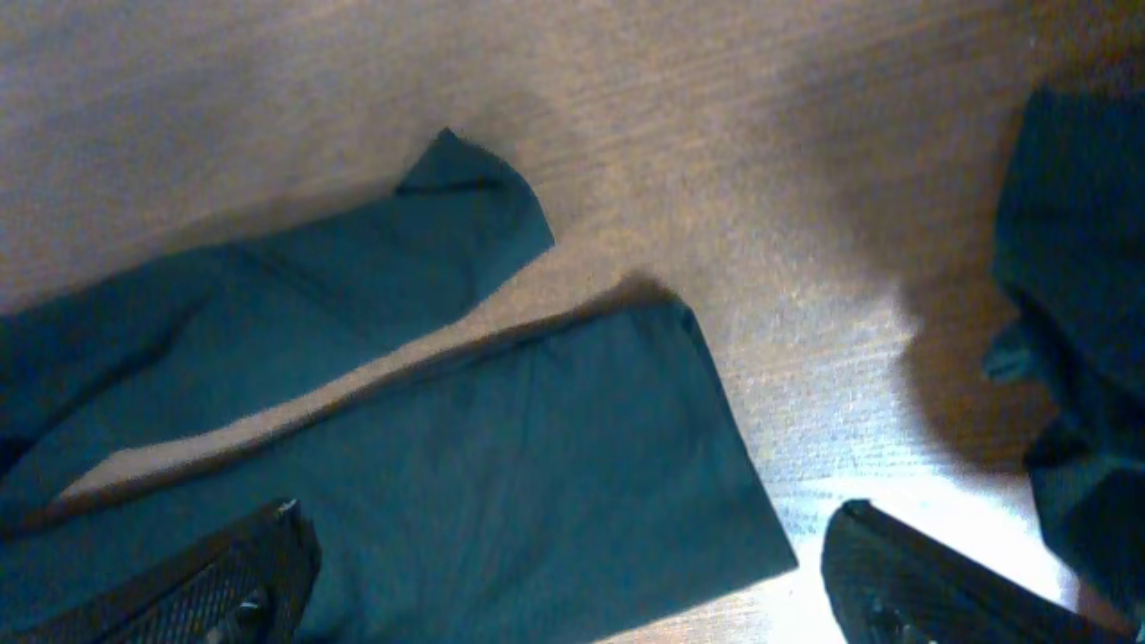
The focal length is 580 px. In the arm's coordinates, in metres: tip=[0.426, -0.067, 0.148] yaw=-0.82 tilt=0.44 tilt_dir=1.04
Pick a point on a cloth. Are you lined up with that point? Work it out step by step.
Cloth: pixel (1070, 208)
Spot straight below the gripper: (618, 400)
Gap right in the image ≈ 0.145 m
Gap up in the image ≈ 0.070 m
Image right, in the arm's axes = (cos(yaw), sin(yaw)) = (cos(-0.82), sin(-0.82)) = (0.682, -0.731)
Image up, in the arm's axes = (-sin(yaw), cos(yaw)) = (0.731, 0.682)
Move = gap right × image right + gap up × image up = 0.145 × (0.682, -0.731) + 0.070 × (0.731, 0.682) = (0.150, -0.058) m
New position = tip + move = (0.426, -0.067) + (0.150, -0.058) = (0.576, -0.125) m
Length of the move = √(0.150² + (-0.058)²) = 0.161 m
Lined up (within 0.02 m)? 0.161 ≥ 0.02, so no
